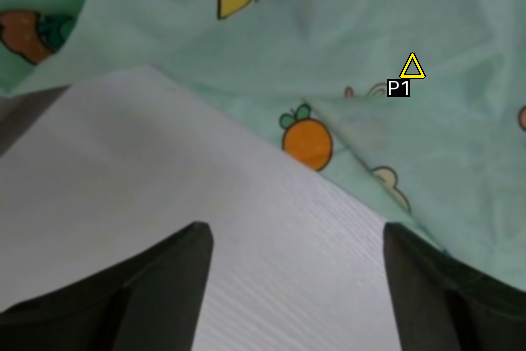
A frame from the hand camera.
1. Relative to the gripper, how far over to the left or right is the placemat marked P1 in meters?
right: 0.066
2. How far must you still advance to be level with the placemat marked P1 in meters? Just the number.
0.123
